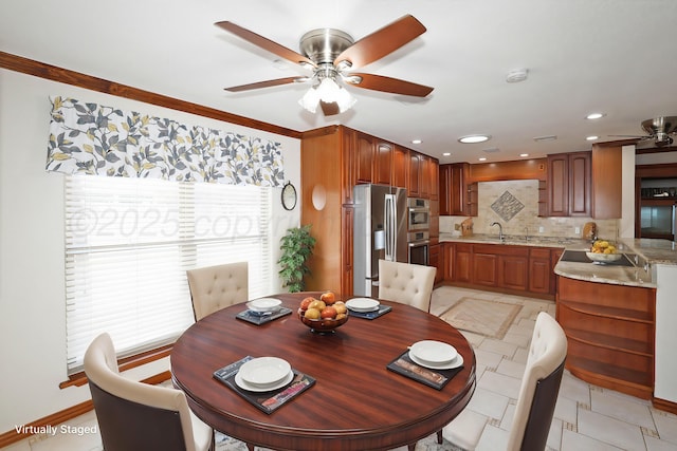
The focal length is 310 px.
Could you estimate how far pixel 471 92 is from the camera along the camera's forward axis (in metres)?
2.55

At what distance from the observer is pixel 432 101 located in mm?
2770

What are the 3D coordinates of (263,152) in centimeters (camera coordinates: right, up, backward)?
(-83, 81, -342)

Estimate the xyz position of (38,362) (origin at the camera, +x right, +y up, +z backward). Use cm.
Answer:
(-202, -93, -208)

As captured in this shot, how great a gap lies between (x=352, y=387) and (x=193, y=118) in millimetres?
2757

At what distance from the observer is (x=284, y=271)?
3.47 m

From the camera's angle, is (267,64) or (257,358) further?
(267,64)

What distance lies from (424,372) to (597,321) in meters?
2.43

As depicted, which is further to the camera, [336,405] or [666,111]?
[666,111]

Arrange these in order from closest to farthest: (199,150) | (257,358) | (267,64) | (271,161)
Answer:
(257,358) → (267,64) → (199,150) → (271,161)

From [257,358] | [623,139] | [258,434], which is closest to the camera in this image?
[258,434]

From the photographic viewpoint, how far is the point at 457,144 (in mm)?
4461

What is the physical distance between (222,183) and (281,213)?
2.73ft

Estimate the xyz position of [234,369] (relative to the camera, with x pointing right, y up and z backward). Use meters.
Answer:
(-0.42, -0.58, -1.24)

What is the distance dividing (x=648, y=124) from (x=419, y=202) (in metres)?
2.65

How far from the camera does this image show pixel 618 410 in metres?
2.27

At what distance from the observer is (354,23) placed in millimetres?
1592

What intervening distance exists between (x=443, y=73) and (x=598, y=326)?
99.8 inches

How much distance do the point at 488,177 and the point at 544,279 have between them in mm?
2110

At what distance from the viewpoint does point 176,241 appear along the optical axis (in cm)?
283

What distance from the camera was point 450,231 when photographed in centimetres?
656

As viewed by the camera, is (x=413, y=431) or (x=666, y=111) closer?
(x=413, y=431)

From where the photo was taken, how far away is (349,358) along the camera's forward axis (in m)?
1.34
